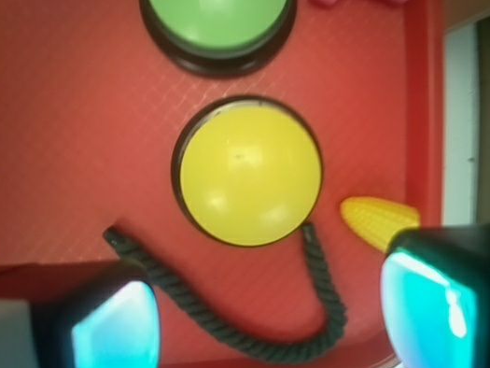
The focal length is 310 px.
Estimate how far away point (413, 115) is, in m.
0.191
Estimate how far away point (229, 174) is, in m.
0.149
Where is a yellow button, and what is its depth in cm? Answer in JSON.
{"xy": [249, 177], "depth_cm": 15.1}
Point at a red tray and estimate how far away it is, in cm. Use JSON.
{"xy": [92, 107], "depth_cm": 17.2}
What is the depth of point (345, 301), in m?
0.207
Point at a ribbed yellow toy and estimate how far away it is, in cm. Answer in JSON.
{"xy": [374, 219], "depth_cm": 17.9}
